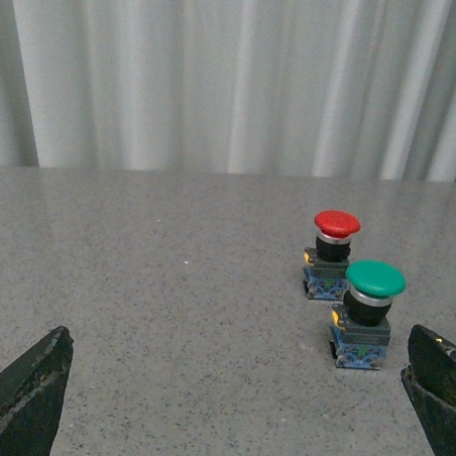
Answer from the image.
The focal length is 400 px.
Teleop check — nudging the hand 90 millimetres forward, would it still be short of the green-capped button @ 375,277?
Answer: Yes
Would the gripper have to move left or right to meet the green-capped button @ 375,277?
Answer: Right
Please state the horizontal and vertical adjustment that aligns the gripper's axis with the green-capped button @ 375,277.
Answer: Right 110 millimetres, down 82 millimetres
